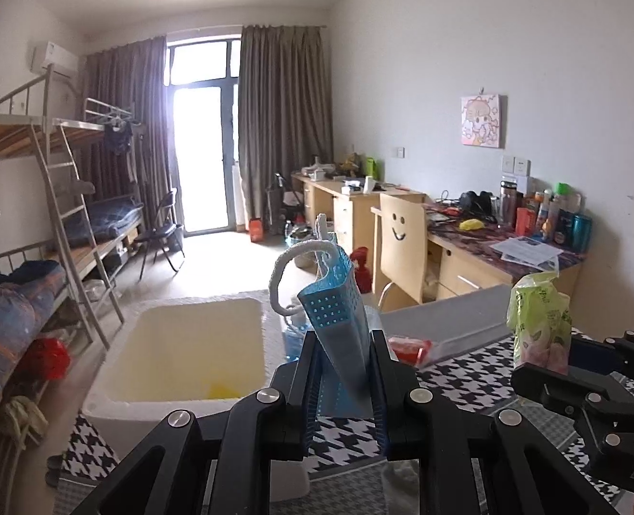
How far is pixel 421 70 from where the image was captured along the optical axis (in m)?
1.704

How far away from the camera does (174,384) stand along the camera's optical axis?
12.46 inches

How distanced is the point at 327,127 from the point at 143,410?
3.904 m

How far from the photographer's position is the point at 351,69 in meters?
2.795

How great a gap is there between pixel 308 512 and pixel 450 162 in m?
1.883

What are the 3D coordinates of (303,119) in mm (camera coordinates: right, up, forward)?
(-201, 1789, 3543)

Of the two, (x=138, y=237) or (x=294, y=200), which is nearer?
(x=138, y=237)

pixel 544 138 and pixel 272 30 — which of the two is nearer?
pixel 544 138

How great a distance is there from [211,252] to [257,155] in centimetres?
132.8

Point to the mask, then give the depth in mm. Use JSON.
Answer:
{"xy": [341, 337], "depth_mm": 83}

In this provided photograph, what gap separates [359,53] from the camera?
100.16 inches

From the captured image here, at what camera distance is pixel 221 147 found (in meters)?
3.520

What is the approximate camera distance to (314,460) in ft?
0.925

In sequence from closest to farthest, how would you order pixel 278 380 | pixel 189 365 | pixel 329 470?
pixel 278 380, pixel 329 470, pixel 189 365

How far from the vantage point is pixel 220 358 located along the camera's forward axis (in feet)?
1.083

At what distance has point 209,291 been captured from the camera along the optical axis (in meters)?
2.315

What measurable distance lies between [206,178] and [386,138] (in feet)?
7.814

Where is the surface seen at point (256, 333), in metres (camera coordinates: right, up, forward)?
(-0.070, -0.086, 0.325)

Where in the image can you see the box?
(173,402)
